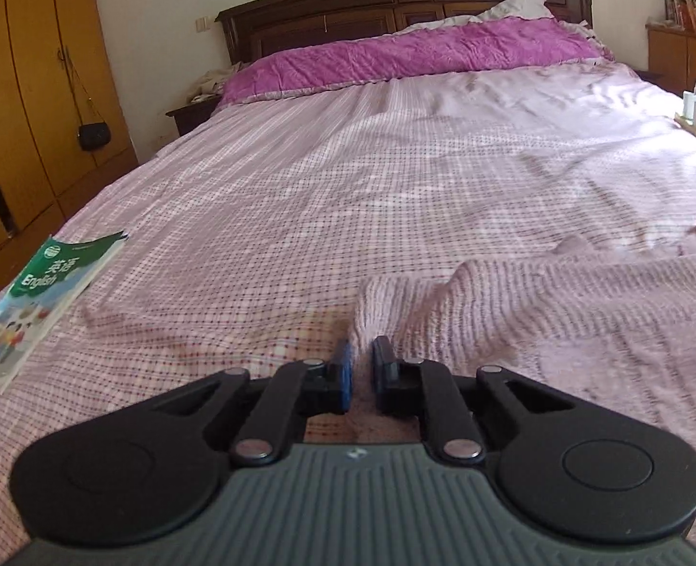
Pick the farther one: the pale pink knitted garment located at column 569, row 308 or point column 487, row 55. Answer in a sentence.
Point column 487, row 55 lies farther out.

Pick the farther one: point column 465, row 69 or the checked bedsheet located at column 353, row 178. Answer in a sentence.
Point column 465, row 69 lies farther out.

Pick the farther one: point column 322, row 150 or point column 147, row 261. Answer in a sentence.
Point column 322, row 150 lies farther out.

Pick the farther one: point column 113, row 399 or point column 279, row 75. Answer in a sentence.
Point column 279, row 75 lies farther out.

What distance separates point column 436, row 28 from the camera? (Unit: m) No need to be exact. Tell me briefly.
1.26 m.

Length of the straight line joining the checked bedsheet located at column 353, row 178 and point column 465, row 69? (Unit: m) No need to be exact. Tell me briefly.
Around 1.05 m, point to point.

